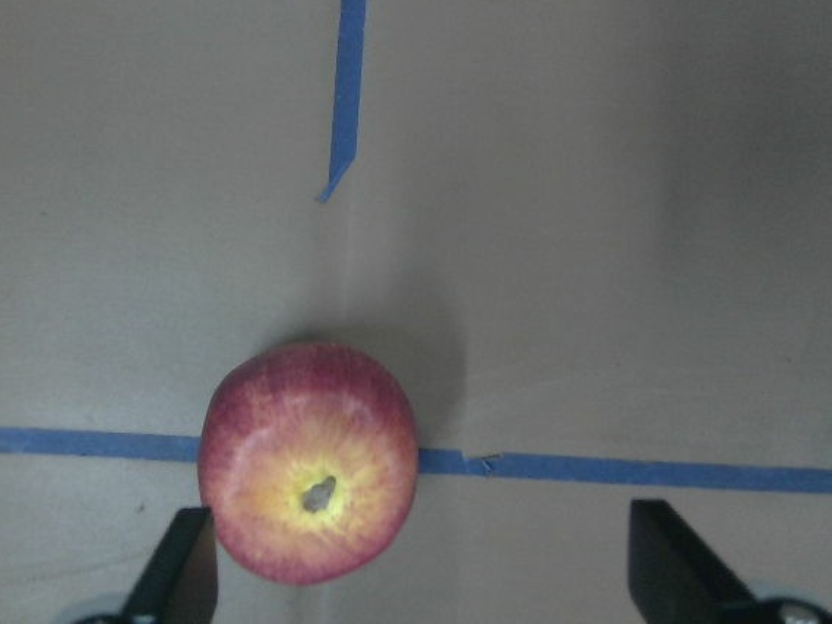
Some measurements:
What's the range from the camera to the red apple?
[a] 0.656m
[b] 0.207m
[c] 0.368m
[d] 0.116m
b

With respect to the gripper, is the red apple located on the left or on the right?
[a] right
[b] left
b

